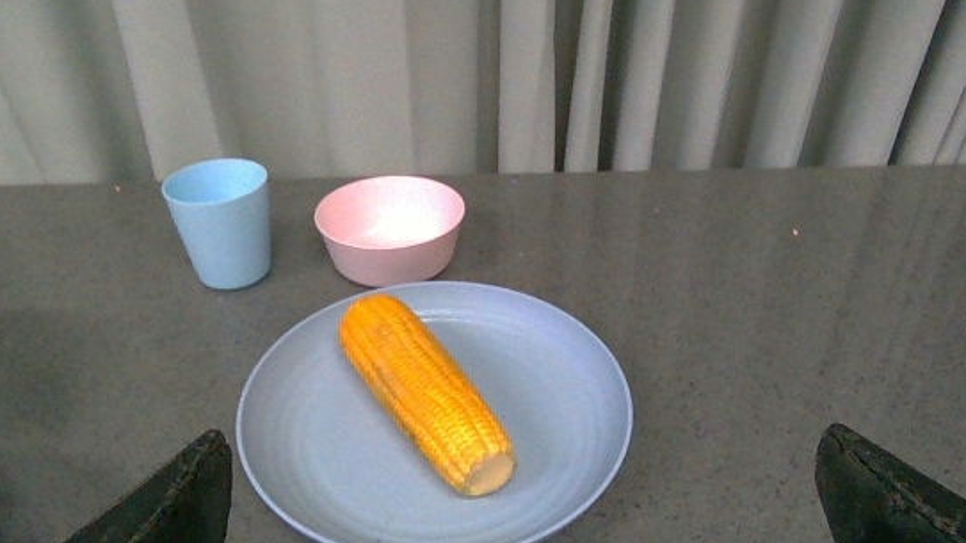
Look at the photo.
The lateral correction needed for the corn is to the left.
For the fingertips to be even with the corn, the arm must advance 227 mm.
